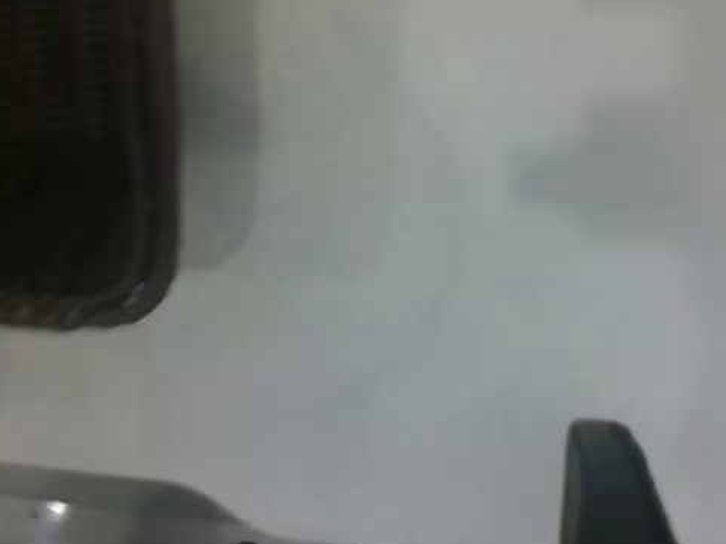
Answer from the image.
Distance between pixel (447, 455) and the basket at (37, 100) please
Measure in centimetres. 25.0 centimetres.
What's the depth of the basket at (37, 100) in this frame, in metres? 0.418 metres.
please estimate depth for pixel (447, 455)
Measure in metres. 0.445 metres.
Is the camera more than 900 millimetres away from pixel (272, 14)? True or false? False.
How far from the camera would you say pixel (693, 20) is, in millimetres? 376 millimetres.
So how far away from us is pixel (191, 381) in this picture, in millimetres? 459 millimetres.
